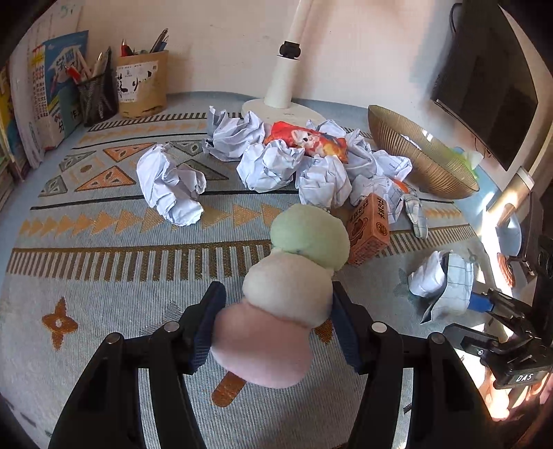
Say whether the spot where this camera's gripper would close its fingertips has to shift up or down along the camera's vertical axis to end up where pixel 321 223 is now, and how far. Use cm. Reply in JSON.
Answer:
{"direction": "up", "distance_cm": 3.9}

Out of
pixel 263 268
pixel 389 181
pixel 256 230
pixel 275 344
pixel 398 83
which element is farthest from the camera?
pixel 398 83

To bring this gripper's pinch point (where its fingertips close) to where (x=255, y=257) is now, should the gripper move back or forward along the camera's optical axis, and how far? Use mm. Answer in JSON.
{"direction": "forward", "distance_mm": 31}

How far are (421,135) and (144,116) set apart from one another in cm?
59.2

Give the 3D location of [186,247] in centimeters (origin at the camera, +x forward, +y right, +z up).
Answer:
(15.3, -6.7, -1.3)

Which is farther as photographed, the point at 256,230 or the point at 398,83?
the point at 398,83

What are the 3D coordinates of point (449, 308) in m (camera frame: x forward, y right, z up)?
(0.130, 0.155, -0.069)

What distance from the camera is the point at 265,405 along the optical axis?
95 millimetres

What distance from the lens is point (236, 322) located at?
0.09 metres

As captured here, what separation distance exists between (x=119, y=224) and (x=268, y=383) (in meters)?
0.17

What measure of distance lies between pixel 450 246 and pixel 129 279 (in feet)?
1.23

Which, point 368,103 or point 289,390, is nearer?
point 289,390

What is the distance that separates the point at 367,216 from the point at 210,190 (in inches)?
5.75

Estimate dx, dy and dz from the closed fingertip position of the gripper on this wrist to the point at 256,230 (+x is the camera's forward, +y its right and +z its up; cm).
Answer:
(4.8, -1.5, 3.5)

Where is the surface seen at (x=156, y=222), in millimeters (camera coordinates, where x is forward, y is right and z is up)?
(161, -100, 7)

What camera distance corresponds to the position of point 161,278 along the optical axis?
5.22 inches

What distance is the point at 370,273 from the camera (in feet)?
0.57

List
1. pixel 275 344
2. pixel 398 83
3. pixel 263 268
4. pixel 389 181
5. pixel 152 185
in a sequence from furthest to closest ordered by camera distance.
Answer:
pixel 398 83
pixel 389 181
pixel 152 185
pixel 263 268
pixel 275 344

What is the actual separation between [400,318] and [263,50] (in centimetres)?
47.6

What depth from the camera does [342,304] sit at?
9.3cm

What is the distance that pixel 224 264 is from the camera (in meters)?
0.15

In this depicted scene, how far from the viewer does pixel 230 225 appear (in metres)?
0.18

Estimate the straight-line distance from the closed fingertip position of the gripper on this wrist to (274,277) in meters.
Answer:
0.03

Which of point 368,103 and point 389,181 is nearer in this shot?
point 389,181

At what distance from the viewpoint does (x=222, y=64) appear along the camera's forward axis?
1.037 feet

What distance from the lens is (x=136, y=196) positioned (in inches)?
6.87

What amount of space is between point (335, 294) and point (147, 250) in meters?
0.14
